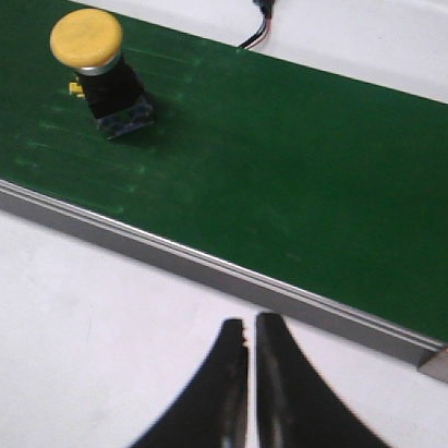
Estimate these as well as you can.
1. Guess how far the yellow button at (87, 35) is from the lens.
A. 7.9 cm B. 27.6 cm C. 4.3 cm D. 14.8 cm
B
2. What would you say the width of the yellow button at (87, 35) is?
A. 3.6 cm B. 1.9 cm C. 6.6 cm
A
